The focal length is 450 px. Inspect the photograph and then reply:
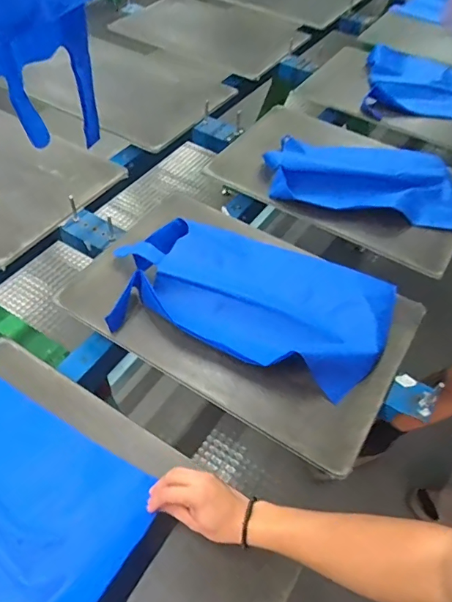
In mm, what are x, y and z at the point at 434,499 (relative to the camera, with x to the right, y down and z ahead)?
(656, 631, 1425)

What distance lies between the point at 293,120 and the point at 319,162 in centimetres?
23.9

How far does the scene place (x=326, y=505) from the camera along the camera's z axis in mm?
1455

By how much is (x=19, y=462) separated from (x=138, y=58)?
4.428 ft

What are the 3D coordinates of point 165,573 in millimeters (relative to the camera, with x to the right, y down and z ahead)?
(-78, 351, 561)

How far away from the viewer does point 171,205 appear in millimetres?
1038

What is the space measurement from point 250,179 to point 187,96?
1.567 feet

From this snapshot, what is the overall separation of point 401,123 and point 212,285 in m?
0.91

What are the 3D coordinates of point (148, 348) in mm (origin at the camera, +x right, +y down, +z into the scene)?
(-137, 84, 785)

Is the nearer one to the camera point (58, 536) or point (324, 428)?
point (58, 536)

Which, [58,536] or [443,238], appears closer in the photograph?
[58,536]

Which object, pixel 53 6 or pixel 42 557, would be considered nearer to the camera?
pixel 42 557

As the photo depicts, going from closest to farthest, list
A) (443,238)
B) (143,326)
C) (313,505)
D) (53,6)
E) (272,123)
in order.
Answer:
(53,6) < (143,326) < (443,238) < (272,123) < (313,505)

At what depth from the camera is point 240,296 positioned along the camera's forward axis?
0.86 m

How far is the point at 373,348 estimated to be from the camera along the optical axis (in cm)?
79.6

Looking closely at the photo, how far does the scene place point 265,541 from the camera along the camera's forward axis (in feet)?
1.71

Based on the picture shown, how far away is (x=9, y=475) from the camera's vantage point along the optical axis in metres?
0.62

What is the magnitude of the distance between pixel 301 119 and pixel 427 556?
46.63 inches

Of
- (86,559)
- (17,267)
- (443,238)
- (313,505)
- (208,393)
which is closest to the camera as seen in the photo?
(86,559)

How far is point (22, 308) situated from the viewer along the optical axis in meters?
1.98

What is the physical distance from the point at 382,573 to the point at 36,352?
2.513 ft

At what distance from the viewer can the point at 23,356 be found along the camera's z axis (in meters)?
0.74

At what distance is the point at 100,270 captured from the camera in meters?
0.90
